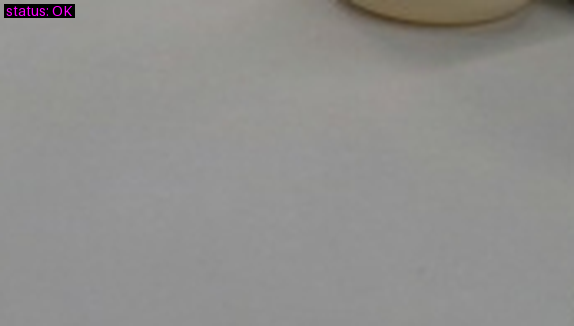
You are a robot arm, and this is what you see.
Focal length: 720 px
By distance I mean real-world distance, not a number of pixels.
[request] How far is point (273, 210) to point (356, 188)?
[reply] 31 mm
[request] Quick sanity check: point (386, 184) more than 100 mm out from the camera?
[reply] yes
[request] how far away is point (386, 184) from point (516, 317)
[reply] 64 mm
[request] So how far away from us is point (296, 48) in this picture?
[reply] 333 mm
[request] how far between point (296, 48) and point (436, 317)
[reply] 170 mm
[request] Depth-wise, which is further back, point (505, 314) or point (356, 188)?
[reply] point (356, 188)
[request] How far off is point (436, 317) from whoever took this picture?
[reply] 194 mm
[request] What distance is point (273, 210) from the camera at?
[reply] 229 mm
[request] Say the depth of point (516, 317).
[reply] 197 mm
